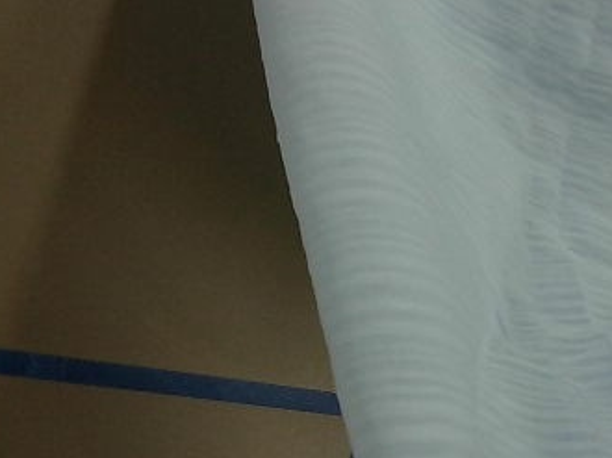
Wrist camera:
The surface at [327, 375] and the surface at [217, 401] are 4.4 cm apart.
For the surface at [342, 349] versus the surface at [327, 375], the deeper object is the surface at [327, 375].
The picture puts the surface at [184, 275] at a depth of 33.3 cm.
